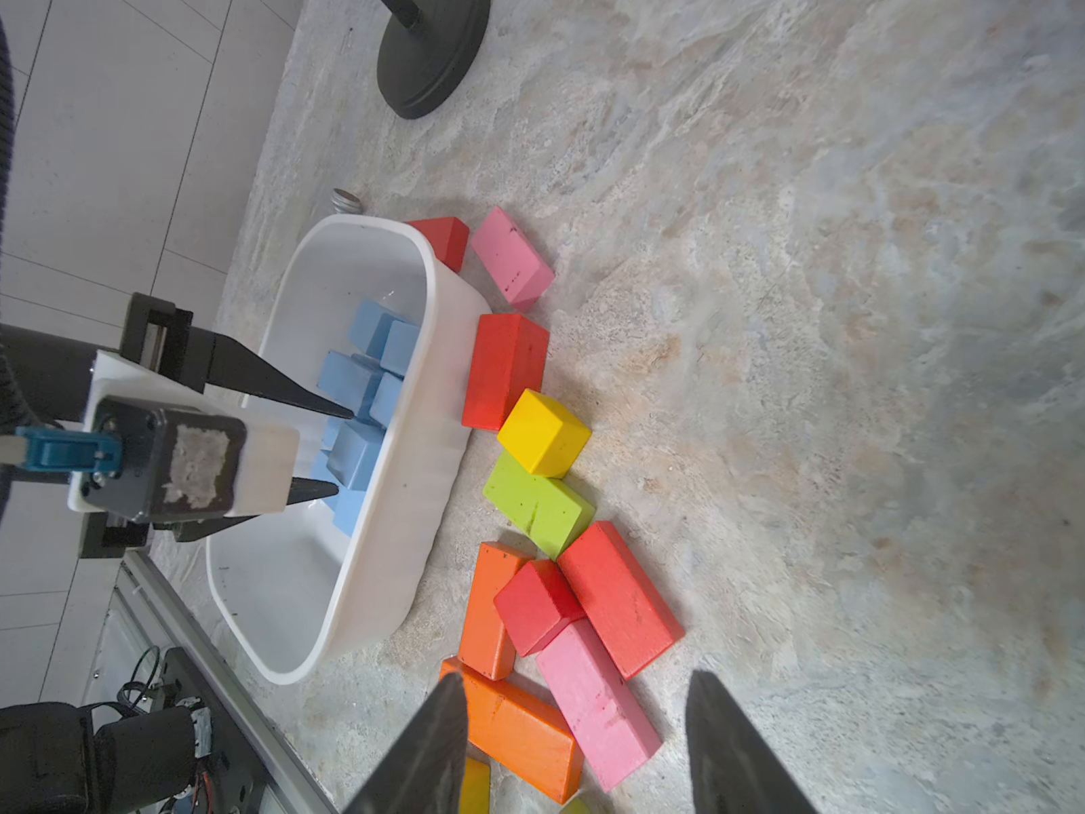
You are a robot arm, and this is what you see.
Tapping the yellow block at (544, 436) on its left side as the camera sees it: will that move the yellow block at (544, 436) away from the blue block at (359, 442)?
yes
Is it untrue that the blue block at (359, 442) is not right of the yellow block at (544, 436)?
no
